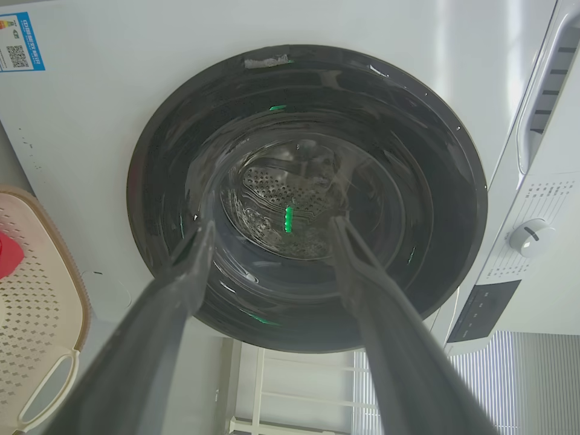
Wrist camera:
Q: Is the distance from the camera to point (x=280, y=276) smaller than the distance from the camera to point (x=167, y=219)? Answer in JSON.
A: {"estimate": false}
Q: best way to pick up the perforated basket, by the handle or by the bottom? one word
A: Handle
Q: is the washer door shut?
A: Yes, the round door is closed.
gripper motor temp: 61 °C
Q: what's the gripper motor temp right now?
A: 61 °C
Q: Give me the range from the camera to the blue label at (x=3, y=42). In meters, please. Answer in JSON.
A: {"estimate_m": 0.360}
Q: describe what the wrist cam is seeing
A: A white front-loading washing machine with a dark round door, seen sideways between two gripper fingers, with a perforated basket at the left edge and a white rack below.
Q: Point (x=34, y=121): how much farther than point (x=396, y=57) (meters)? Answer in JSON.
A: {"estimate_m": 0.091}
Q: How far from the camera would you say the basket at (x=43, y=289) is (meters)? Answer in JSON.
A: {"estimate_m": 0.442}
